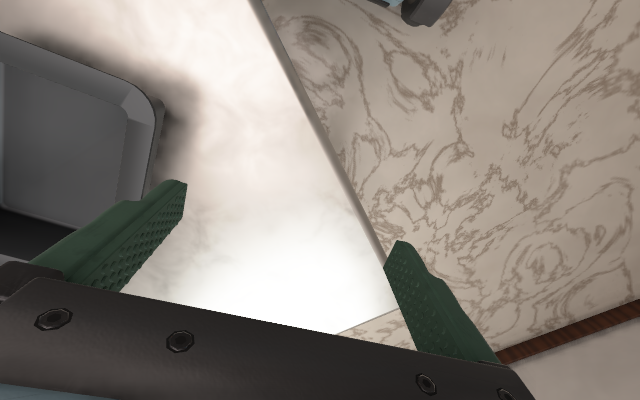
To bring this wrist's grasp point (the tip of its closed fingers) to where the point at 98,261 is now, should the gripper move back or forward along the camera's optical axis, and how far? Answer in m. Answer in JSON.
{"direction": "back", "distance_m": 0.072}

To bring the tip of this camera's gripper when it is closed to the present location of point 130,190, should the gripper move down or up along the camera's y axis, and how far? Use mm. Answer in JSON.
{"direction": "up", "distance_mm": 26}

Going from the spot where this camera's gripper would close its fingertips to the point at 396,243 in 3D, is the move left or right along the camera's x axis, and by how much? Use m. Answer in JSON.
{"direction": "right", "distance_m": 0.056}

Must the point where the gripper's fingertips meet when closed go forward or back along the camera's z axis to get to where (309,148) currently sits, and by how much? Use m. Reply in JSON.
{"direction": "forward", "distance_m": 0.227}

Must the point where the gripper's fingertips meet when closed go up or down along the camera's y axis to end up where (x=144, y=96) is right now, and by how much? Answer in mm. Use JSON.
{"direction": "up", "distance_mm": 113}

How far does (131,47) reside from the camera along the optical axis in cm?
32.2

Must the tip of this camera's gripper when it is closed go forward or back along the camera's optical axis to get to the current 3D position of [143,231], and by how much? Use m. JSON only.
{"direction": "back", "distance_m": 0.050}

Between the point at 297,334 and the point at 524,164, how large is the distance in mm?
1496

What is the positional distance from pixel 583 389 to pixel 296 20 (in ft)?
7.013

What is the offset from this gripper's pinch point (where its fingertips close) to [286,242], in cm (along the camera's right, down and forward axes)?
(-3.7, 4.9, 28.2)

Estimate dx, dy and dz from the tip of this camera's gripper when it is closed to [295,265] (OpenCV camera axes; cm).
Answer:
(-2.5, 8.8, 29.9)

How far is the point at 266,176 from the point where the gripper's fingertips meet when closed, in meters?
0.251

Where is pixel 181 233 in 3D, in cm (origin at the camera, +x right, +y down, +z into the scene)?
(-20.2, 4.9, 41.7)

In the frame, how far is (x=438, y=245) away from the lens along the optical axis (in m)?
1.389

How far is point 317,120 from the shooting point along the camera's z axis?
1.216 feet

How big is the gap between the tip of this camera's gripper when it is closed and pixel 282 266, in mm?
315

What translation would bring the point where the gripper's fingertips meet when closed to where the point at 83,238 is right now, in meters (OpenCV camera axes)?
(-0.055, -0.004, -0.068)

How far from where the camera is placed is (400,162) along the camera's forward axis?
1211 millimetres

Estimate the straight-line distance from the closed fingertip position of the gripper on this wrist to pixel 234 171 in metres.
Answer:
0.260

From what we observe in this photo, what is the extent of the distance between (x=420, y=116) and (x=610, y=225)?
114.7 centimetres
